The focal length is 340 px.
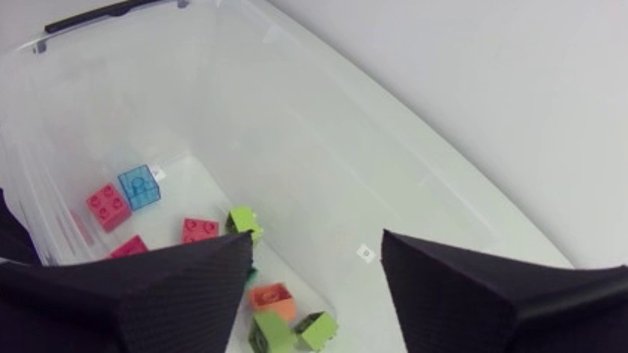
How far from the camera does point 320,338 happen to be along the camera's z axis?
25.1cm

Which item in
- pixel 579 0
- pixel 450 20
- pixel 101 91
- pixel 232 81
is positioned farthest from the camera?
pixel 450 20

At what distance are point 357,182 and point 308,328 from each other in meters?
0.126

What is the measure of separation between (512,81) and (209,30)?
1.323 feet

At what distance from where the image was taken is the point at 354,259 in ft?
0.816

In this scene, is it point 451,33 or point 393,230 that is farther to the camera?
point 451,33

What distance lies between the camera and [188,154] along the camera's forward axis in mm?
342

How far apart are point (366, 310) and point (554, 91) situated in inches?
14.94

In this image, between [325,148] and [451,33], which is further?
[451,33]

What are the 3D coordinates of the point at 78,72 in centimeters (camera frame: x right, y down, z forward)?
(-16.0, -6.7, 18.0)

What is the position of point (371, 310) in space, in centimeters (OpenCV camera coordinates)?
(5.3, 12.7, 29.9)

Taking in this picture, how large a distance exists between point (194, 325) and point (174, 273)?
0.019m

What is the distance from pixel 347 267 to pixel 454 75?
354 millimetres

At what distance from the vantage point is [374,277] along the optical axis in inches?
9.68

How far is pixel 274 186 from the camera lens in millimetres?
275

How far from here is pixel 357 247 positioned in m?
0.241

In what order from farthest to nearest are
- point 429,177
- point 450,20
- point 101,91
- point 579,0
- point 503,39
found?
point 450,20 > point 503,39 > point 579,0 > point 101,91 > point 429,177

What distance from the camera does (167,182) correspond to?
1.047 feet

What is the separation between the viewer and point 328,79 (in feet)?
0.672

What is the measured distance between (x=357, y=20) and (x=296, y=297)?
1.426ft

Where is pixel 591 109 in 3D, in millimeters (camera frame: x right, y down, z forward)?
(384, -85, 346)

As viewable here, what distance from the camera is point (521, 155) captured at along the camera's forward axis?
455mm

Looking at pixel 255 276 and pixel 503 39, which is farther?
pixel 503 39
